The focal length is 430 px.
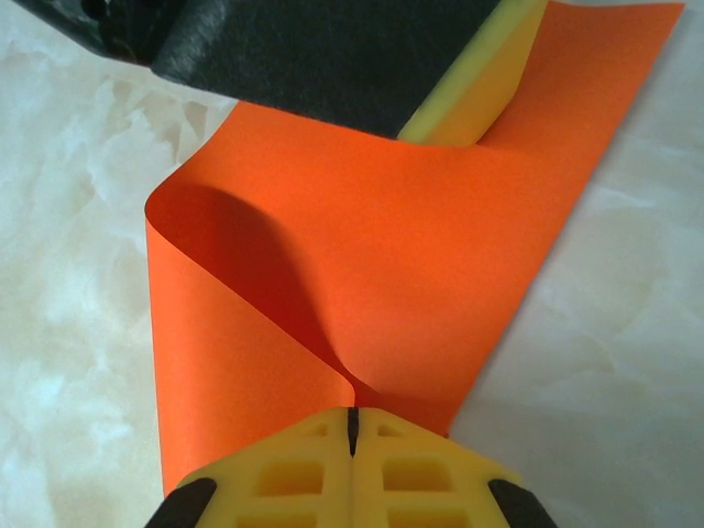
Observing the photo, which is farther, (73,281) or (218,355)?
(73,281)

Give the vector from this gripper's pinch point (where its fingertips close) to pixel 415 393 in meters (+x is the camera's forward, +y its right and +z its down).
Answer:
(0.000, 0.013, -0.008)

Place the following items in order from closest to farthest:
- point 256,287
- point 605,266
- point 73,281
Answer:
point 605,266 → point 256,287 → point 73,281

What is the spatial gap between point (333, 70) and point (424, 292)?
5.2cm

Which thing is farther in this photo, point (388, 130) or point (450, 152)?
point (450, 152)

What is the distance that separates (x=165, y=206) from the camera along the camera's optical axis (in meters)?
0.116

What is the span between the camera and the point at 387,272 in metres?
0.100

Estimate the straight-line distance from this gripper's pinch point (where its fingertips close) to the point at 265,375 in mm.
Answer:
25

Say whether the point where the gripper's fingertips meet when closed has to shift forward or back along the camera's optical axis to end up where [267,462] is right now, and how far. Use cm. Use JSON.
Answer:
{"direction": "back", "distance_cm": 2.3}

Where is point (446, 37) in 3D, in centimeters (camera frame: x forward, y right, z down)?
(6.2, 1.4, -3.3)

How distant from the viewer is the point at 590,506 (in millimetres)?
82

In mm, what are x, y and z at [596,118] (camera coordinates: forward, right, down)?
(94, 54, -33)

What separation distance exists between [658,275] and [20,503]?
7.09 inches

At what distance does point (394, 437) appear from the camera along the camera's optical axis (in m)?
0.077

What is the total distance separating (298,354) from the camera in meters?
0.102

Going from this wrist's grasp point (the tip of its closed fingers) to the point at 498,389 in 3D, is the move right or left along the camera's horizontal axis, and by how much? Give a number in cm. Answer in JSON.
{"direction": "right", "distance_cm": 3.1}

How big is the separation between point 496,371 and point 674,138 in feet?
0.203

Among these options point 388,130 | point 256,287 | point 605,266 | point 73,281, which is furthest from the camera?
point 73,281

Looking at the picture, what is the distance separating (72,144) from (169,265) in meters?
0.080

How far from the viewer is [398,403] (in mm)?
94

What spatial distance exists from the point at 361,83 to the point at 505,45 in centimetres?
2.4

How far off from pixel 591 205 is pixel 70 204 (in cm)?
15.8

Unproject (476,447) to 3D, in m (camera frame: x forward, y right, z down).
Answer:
(0.091, 0.026, 0.038)

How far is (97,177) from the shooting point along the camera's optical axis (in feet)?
0.477

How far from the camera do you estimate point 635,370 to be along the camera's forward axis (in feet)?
0.276

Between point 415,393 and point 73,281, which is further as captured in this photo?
point 73,281

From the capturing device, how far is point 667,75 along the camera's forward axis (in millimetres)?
93
